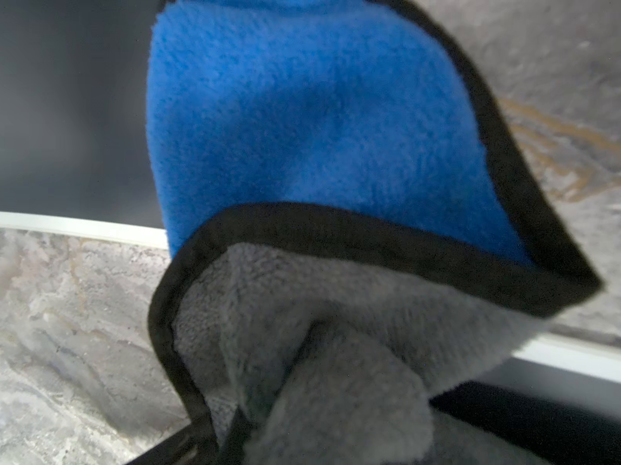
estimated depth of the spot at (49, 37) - 8 centimetres
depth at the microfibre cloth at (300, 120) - 7 centimetres
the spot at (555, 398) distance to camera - 8 centimetres
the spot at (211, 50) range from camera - 7 centimetres
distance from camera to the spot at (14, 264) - 11 centimetres
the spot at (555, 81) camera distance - 7 centimetres
